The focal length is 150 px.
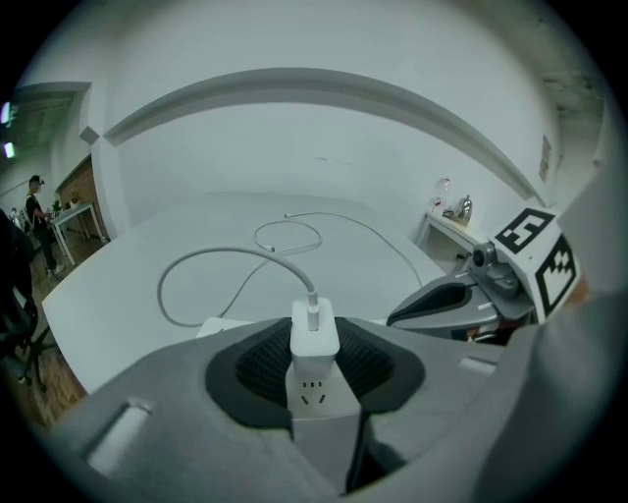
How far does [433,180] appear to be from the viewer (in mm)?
859

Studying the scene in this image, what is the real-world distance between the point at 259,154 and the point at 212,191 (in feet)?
1.514

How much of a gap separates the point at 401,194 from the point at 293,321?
45.09 inches

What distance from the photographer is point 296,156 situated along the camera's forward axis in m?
0.851

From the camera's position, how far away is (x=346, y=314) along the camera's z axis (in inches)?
7.56

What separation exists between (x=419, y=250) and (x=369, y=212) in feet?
1.161

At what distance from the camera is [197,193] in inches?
37.55

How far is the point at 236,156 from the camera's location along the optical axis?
841 mm

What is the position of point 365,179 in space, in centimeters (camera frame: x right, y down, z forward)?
(34.9, -45.9, 90.2)

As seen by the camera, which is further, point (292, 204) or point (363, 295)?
point (292, 204)

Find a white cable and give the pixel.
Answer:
[222, 250]

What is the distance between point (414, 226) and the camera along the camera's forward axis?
3.413 ft

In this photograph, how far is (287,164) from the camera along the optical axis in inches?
34.43

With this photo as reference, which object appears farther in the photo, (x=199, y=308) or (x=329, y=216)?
(x=329, y=216)

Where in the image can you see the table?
(129, 286)

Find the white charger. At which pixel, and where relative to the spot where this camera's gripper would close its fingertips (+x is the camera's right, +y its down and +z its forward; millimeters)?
[314, 349], offset (-7, 8, -30)

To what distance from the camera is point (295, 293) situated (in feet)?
0.717

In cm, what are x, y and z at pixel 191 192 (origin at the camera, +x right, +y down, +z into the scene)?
(-97.2, -45.1, 95.0)

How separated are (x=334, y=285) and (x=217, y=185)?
1138 millimetres

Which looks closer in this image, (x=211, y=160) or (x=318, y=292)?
(x=318, y=292)

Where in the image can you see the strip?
[316, 402]

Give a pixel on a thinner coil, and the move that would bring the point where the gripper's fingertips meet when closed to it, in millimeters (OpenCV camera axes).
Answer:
(287, 237), offset (-75, -82, 267)
